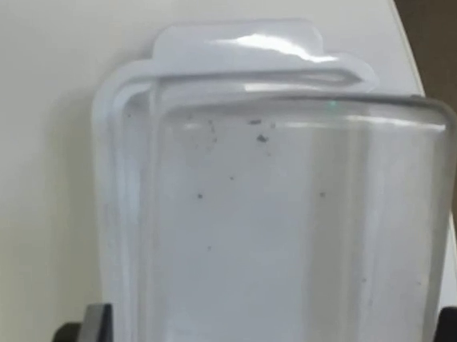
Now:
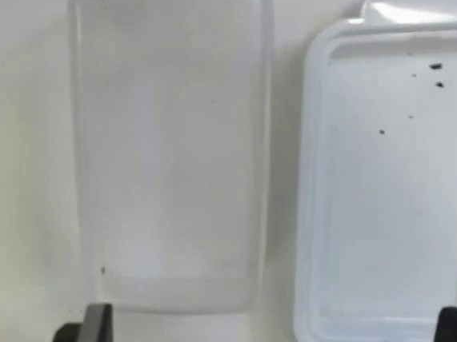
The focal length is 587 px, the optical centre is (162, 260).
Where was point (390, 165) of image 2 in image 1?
[200, 237]
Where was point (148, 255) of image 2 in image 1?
out of view
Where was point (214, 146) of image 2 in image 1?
out of view
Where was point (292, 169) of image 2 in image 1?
[88, 244]
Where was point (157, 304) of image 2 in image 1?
out of view
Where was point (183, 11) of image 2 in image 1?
out of view
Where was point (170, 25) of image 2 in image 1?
out of view
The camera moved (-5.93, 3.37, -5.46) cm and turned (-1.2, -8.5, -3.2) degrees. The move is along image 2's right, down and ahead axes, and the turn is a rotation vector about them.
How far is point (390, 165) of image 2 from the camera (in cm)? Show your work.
Same point in image 1: (200, 237)
Lens distortion: small
Corrected for the turn = (200, 237) rotated by (1.2, 8.5, 3.2) degrees = (291, 229)
Disparity in x = 291 - 390 = -99 px
Pixels from centre = 291 - 162 = 129 px
Depth = (focal length * move right - pixels from centre * move ahead) / disparity = (587 * (-5.93) - 129 * (-5.46)) / (-99) = (-3480.91 - (-704.34)) / (-99) = -2776.57 / (-99) = 28.0 cm
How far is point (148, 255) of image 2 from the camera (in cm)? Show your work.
Same point in image 1: out of view, so can't triangulate
Estimated depth ~ 32.1 cm
